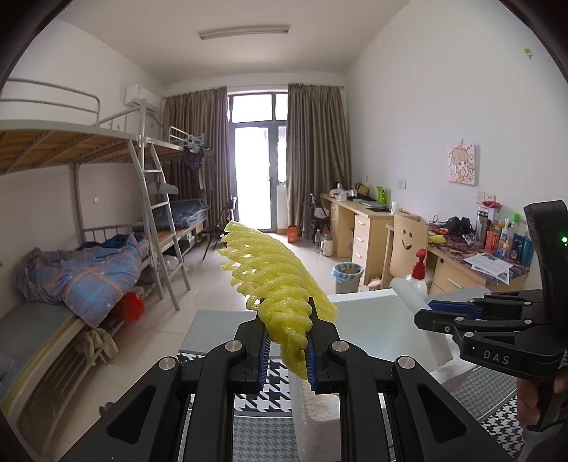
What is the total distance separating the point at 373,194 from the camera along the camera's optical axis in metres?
2.852

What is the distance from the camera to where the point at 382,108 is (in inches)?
85.75

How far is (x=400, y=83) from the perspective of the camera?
1666 mm

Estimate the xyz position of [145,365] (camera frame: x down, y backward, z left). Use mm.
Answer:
(765, -1058, 916)

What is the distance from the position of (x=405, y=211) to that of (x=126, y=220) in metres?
3.559

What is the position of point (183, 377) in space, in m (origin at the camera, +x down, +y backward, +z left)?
(0.047, -0.063, 0.037)

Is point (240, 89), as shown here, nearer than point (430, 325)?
No

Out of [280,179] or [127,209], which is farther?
[280,179]

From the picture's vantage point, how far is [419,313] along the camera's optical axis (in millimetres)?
162

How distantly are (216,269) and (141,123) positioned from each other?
183.1 cm

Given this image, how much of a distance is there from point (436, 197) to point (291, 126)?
272.6 centimetres

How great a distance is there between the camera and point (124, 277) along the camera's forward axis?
1054 mm

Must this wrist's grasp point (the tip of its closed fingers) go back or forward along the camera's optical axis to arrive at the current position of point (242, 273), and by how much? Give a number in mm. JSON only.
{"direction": "back", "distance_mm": 29}

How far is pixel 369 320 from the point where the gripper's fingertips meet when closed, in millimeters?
186

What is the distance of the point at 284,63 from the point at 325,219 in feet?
9.325

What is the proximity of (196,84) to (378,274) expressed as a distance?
4.272 meters

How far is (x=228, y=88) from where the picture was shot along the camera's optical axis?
10.154 ft

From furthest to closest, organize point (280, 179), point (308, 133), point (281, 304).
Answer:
point (280, 179) > point (308, 133) > point (281, 304)

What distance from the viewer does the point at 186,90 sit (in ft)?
9.770

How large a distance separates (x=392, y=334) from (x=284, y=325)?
246 millimetres

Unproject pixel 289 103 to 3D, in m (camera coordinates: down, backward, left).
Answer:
(-2.496, -3.218, -0.069)

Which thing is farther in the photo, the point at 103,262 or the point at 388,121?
the point at 388,121

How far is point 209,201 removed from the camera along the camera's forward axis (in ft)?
11.765

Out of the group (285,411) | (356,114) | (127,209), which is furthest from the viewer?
(356,114)

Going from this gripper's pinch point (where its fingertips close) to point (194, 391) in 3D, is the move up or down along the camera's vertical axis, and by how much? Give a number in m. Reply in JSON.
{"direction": "down", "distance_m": 0.018}

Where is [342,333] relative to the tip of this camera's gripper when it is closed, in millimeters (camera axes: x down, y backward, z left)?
(75, -128, -73)

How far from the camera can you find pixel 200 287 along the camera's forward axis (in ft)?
6.941
